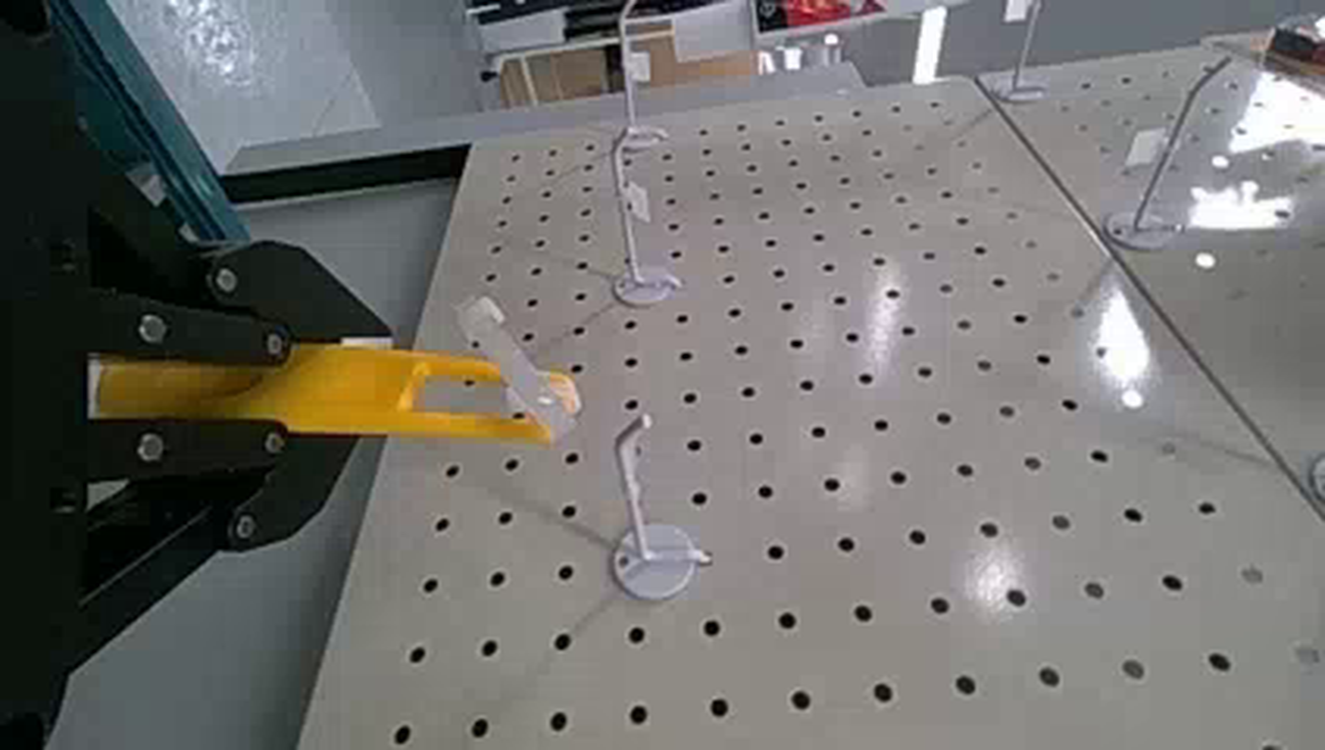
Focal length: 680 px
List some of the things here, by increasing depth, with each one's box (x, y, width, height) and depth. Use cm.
- white metal hook stand: [609, 412, 103, 188], 27.6 cm
- white metal hook stand: [1103, 56, 128, 194], 37.9 cm
- white metal hook stand: [612, 0, 69, 306], 39.4 cm
- white metal hook stand: [991, 0, 56, 103], 49.6 cm

